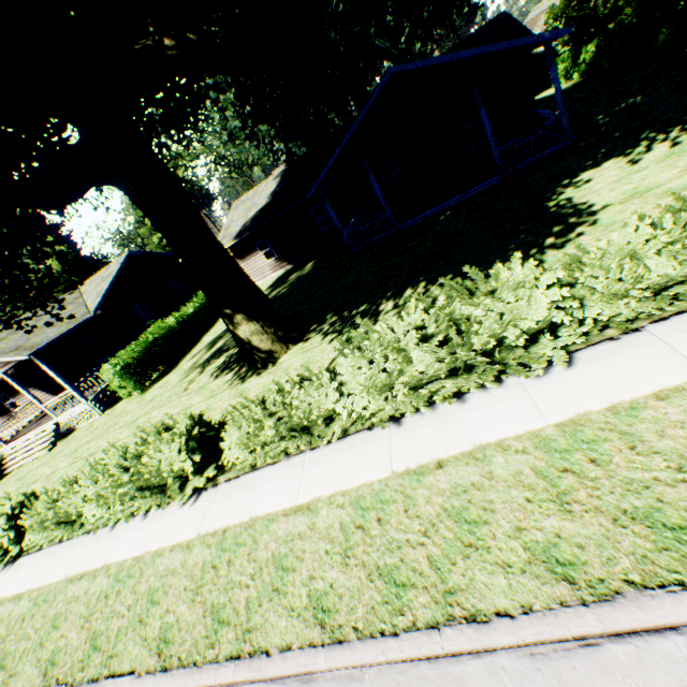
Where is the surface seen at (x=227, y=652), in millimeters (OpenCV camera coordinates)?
(-1456, 3857, 4293)

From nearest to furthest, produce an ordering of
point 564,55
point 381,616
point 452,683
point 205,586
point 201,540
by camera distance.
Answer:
point 452,683 < point 381,616 < point 205,586 < point 201,540 < point 564,55

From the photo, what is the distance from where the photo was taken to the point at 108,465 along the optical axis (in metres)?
8.40

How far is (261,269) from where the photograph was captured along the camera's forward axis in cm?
2561

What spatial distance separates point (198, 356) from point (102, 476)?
33.4 feet

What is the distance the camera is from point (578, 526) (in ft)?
11.2

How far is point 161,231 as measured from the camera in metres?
10.2

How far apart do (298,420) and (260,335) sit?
522 cm

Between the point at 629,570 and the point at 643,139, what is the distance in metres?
12.8

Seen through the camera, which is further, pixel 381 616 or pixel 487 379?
pixel 487 379

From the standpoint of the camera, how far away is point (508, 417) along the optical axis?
4.88 meters

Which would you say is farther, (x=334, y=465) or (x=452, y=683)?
(x=334, y=465)

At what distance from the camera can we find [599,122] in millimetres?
13867

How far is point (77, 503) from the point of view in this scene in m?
8.95

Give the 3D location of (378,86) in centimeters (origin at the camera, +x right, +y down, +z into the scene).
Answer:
(135, -995, 1330)

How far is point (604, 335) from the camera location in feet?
16.8

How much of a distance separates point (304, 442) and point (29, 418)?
101 feet

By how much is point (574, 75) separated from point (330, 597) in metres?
34.0

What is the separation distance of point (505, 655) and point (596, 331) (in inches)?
168

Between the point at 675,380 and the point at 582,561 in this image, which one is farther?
the point at 675,380

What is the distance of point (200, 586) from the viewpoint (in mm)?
5367

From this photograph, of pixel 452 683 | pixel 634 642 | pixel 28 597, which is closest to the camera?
pixel 634 642

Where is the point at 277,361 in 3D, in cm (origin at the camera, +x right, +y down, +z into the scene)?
(-223, 60, 1159)
